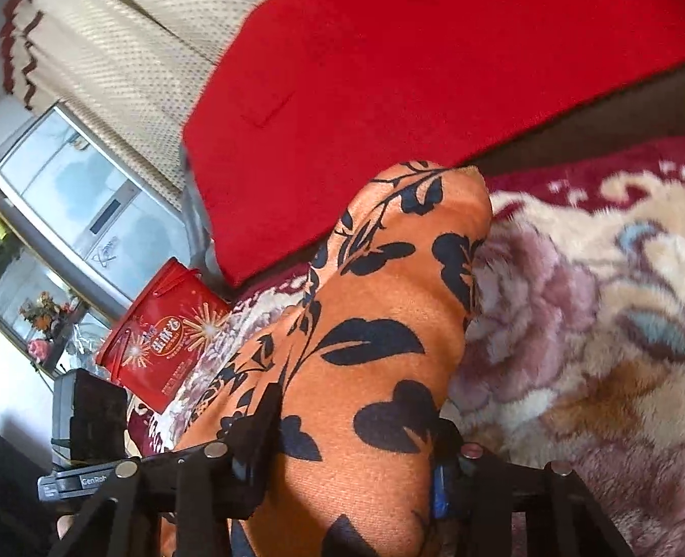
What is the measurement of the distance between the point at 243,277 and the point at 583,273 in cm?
69.6

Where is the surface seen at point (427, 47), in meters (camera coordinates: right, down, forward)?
(0.103, -0.288, 0.300)

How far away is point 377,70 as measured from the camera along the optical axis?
35.8 centimetres

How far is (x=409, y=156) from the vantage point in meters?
0.374

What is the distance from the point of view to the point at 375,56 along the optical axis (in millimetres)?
351

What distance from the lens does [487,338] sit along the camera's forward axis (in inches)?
6.62

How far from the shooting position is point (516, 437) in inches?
4.57

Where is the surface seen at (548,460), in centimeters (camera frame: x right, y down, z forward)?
(9.0, 7.6, 9.6)

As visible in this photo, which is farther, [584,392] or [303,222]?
[303,222]

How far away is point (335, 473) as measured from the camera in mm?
69

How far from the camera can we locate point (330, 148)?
0.455m

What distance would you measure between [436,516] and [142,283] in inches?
57.60

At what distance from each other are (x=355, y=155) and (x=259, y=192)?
257mm

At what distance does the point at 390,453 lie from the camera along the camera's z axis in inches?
2.78

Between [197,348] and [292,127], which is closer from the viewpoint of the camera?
[292,127]

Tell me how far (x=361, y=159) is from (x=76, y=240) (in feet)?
4.368

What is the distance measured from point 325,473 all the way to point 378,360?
37mm

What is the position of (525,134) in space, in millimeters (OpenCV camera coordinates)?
(193, -157, 267)

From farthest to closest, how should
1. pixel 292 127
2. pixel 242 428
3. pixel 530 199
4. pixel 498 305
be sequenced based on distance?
pixel 292 127 → pixel 530 199 → pixel 498 305 → pixel 242 428

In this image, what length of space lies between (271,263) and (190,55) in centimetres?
78.4

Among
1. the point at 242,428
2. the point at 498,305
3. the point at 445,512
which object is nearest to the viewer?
the point at 445,512

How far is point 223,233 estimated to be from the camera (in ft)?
2.453

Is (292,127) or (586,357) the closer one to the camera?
(586,357)
